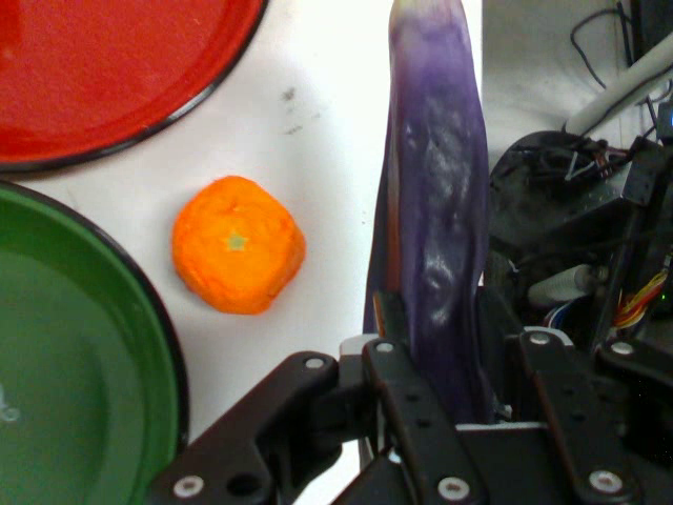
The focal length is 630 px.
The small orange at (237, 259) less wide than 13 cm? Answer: yep
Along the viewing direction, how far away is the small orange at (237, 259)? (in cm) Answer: approx. 27.0 cm
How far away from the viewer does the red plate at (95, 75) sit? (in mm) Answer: approx. 315 mm
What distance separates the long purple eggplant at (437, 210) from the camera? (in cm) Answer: approx. 18.2 cm
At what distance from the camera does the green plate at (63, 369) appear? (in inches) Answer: approx. 11.5 in
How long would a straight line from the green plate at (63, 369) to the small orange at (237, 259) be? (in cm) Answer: approx. 9.8 cm
